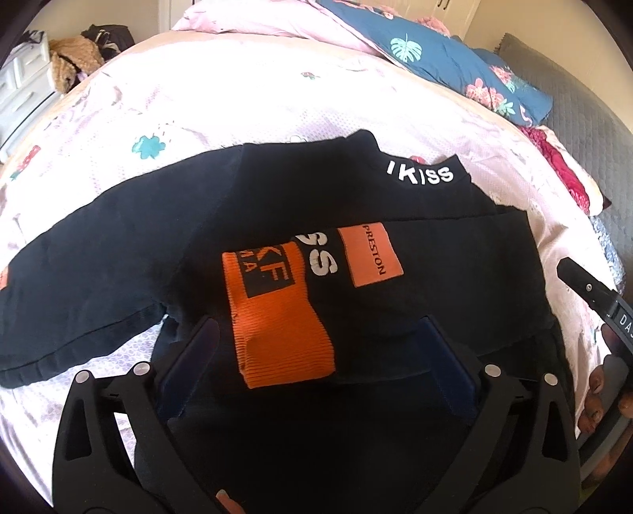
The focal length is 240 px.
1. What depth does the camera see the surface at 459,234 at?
roughly 20.7cm
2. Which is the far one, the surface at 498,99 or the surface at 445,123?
the surface at 498,99
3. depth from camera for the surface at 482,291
roughly 17.9cm
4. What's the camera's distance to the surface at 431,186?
roughly 23.7cm
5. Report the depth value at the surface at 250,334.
roughly 12.8cm
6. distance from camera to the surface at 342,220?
roughly 18.5cm
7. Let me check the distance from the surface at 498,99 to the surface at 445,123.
roughly 68.6cm
